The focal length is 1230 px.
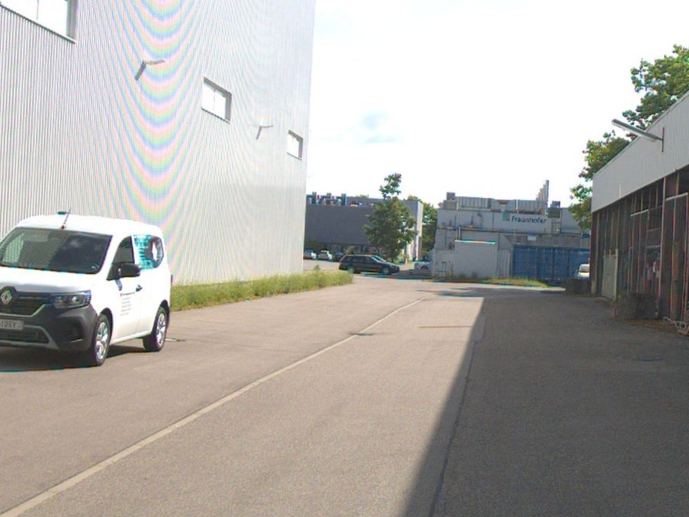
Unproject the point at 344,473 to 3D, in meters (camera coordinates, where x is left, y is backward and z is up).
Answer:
(0.00, -8.99, -1.48)

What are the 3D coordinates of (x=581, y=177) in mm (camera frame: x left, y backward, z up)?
(-13826, -71011, 4522)

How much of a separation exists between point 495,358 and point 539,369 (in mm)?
1912

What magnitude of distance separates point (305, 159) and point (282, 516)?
54.1 metres

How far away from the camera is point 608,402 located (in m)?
13.4

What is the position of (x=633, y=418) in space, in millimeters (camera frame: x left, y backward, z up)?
(-2875, -12024, -1520)

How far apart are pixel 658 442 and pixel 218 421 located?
4132mm

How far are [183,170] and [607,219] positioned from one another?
78.3ft

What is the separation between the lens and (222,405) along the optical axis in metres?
13.1

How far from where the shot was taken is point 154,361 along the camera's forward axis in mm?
17130

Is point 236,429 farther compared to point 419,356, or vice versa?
point 419,356

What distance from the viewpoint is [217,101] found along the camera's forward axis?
42846 millimetres

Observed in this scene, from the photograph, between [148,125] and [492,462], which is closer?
[492,462]

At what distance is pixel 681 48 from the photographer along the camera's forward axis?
6909cm

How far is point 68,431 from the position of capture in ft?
35.6

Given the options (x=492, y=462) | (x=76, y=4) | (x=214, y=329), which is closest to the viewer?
(x=492, y=462)

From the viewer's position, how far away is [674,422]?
1168 cm

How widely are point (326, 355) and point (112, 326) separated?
470 cm

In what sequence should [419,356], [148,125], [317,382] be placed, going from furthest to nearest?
[148,125]
[419,356]
[317,382]

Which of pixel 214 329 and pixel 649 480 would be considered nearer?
pixel 649 480

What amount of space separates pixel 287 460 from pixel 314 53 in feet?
176

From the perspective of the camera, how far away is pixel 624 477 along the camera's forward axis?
28.8ft

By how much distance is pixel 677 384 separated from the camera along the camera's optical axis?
15.6 meters
